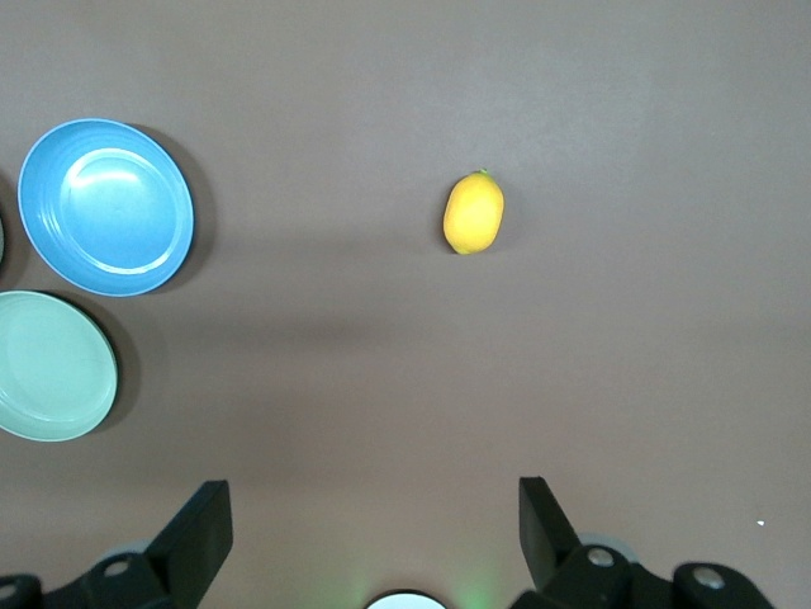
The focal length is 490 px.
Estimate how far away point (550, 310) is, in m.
0.582
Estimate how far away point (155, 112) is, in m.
0.540
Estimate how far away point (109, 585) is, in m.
0.097
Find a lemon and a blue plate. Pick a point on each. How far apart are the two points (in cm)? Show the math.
Lemon: pixel (474, 209), depth ~ 50.5 cm
Blue plate: pixel (105, 199), depth ~ 55.6 cm
Offset in the image plane ~ 41.5 cm
Depth offset = 55.6 - 50.5 = 5.1 cm
Straight-line distance = sqrt(offset in the image plane**2 + depth offset**2) = sqrt(41.5**2 + 5.1**2) = 41.8 cm
